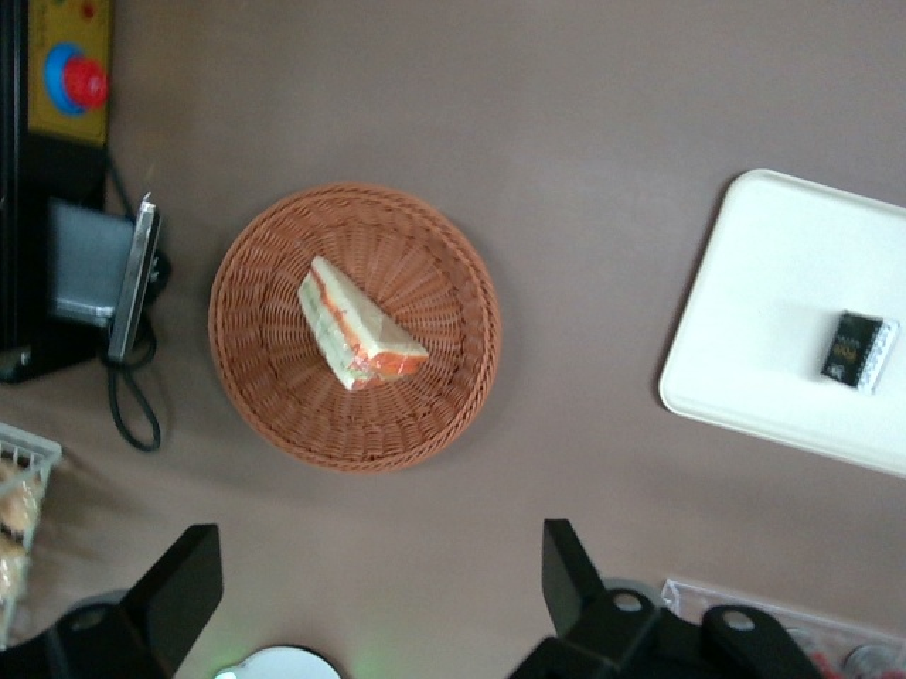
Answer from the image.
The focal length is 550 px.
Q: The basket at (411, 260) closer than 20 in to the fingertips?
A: yes
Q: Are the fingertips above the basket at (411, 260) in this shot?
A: no
